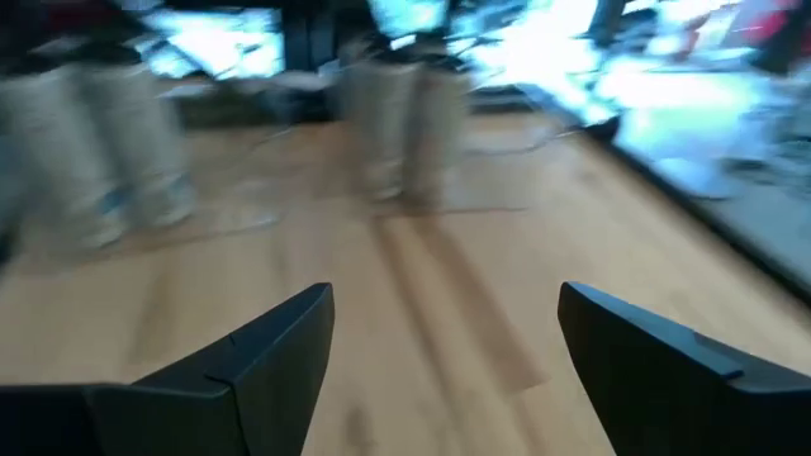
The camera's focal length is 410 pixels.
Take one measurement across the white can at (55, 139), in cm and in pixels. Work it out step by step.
Real size ≈ 14.7 cm
Edges: (30, 72), (96, 246)
Size in the image = √((96 - 30)² + (246 - 72)²) = 186 px
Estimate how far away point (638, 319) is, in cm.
8.0
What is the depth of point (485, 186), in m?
0.53
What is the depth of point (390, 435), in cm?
28.2
